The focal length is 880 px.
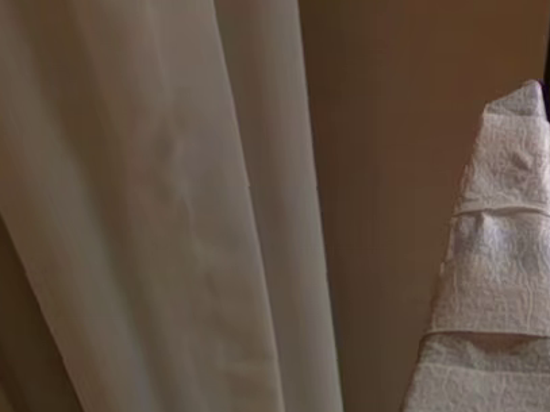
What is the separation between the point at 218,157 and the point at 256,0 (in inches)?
3.39

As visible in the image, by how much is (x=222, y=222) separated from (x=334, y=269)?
21.1 cm

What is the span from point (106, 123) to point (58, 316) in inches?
5.46

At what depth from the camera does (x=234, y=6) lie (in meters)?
0.444

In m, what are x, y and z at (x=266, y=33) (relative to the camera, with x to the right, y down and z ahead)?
(-0.002, -0.088, 0.459)

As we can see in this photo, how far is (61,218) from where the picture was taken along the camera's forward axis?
1.598ft

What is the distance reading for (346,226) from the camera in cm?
66.0

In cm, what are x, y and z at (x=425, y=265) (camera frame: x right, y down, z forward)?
(11.6, 4.8, 66.5)

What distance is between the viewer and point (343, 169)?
2.029ft

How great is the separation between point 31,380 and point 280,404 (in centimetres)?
16.8

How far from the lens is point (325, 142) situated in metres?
0.607

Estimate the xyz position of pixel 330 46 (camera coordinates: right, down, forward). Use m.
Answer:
(0.036, -0.098, 0.549)

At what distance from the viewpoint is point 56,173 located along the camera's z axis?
46.9cm

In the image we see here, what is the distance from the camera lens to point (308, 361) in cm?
63.6

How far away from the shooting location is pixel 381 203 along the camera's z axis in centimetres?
63.2

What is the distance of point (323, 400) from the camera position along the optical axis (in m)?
0.682
